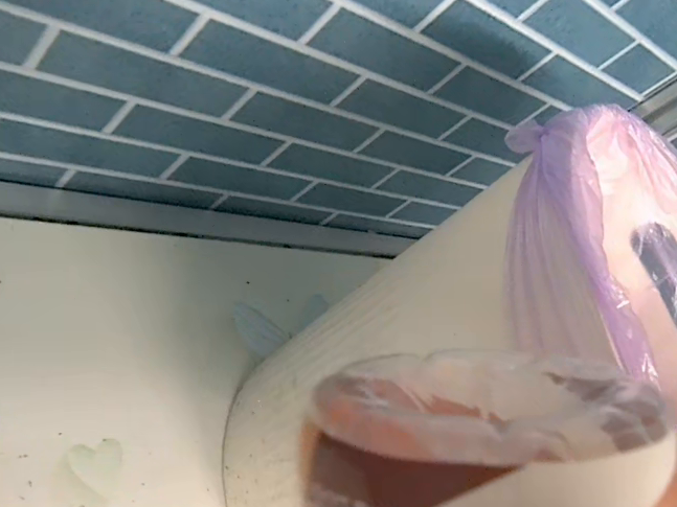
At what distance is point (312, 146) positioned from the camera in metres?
0.556

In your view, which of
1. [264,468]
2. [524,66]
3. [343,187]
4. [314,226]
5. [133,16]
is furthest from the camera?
[314,226]

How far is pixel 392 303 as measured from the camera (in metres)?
0.390

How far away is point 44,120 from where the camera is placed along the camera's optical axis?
1.482ft

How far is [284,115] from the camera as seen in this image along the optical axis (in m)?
0.507

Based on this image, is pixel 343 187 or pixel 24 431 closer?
pixel 24 431

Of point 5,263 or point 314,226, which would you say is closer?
point 5,263

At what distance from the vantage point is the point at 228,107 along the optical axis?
0.484 metres

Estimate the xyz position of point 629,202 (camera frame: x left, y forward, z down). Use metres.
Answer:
(-0.189, 0.440, -0.029)

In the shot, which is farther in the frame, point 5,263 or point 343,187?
point 343,187

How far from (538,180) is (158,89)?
0.802 feet

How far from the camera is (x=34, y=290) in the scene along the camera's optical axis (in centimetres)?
45.4

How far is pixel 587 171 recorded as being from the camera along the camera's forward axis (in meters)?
0.309

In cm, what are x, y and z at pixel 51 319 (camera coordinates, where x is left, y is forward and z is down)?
(17.4, 45.3, 4.0)

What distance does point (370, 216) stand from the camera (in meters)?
0.710

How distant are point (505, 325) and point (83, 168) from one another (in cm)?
33.0

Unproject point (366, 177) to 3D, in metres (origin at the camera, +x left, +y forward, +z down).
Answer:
(-0.028, 0.630, -0.059)

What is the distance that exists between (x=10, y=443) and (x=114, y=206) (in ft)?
0.604

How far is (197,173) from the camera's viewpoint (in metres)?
0.550

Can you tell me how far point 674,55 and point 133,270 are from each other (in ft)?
1.523

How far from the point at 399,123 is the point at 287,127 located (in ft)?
0.304

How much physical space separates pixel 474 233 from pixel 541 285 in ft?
0.213

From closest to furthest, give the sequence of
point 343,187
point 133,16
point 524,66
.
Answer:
point 133,16 → point 524,66 → point 343,187
